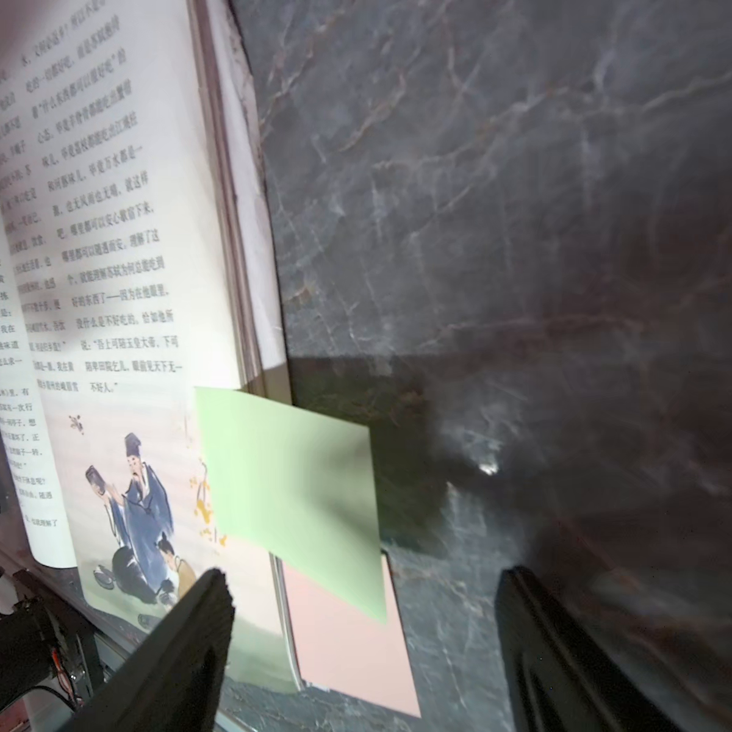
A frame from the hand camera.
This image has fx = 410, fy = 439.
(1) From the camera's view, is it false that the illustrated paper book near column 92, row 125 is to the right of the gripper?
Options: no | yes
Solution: yes
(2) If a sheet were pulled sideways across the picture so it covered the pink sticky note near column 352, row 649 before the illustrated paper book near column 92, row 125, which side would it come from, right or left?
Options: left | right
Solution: right
